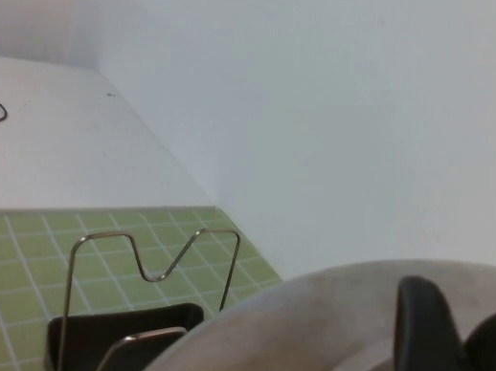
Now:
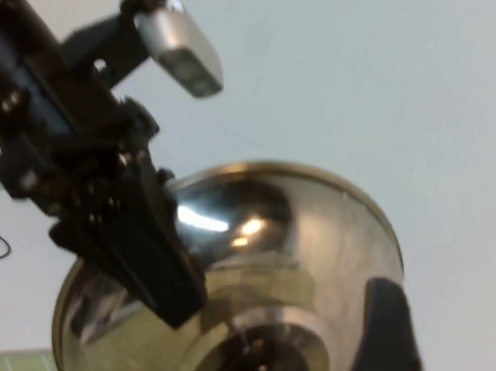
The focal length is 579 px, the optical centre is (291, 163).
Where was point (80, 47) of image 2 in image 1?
moved
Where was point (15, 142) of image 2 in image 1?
moved
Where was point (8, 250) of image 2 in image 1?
[4, 115]
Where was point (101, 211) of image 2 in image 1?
moved
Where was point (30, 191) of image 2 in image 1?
moved
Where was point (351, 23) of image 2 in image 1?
out of view
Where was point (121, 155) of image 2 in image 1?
moved
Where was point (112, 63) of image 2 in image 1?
moved
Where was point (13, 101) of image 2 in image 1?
out of view
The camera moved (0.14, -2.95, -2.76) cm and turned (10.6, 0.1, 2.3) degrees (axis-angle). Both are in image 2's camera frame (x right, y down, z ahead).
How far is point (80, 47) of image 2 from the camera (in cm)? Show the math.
In image 1: it moved, so can't triangulate
Estimated depth ≈ 27.8 cm
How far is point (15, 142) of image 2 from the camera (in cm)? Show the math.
In image 1: it moved, so can't triangulate
Estimated depth ≈ 24.1 cm
